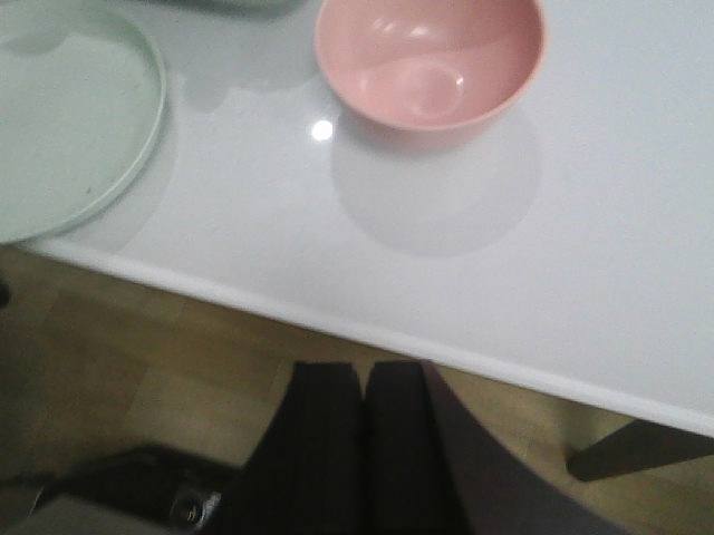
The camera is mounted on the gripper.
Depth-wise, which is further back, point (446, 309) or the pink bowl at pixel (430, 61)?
pink bowl at pixel (430, 61)
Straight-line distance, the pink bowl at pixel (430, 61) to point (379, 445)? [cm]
33.6
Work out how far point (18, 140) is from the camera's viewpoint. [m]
0.370
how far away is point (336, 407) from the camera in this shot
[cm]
9.2
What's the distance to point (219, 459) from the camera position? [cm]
105.2
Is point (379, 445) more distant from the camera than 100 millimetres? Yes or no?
No
